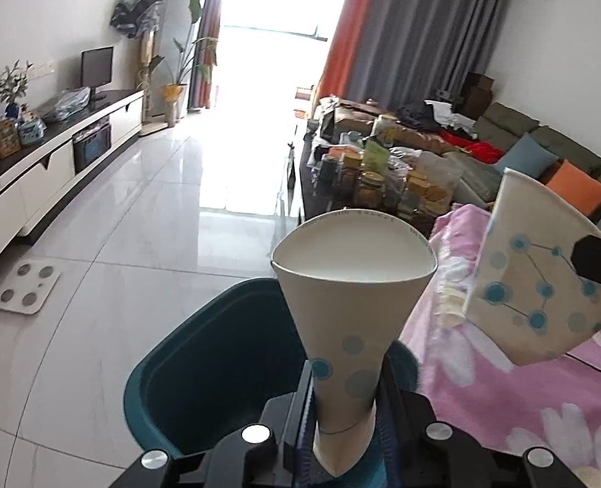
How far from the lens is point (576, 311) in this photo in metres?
0.127

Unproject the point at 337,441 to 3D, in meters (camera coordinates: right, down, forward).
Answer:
(0.011, 0.067, 0.101)

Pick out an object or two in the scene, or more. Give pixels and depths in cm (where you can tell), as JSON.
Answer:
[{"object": "crowded coffee table", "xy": [381, 175], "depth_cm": 109.7}, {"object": "pink tablecloth", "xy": [534, 400], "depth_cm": 17.4}, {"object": "TV cabinet", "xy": [30, 181]}, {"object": "teal trash bin", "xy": [211, 383]}, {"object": "white scale", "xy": [25, 287]}]

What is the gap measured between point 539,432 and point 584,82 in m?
2.858

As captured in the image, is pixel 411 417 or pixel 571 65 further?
pixel 571 65

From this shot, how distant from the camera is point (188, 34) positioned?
2.426 metres

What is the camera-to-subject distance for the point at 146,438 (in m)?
0.172

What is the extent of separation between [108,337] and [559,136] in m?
2.791

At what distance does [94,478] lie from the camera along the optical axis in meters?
0.561

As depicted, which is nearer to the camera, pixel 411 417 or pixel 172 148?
pixel 411 417

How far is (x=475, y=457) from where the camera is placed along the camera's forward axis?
5.6 cm

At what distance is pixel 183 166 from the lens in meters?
2.070

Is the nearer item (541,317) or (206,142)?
(541,317)

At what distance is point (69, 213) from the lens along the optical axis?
4.755ft

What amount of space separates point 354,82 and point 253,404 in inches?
133.88

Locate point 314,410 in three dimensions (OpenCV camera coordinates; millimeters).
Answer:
(3, 50, 93)

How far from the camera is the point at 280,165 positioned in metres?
2.329

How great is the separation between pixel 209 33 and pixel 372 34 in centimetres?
156.7
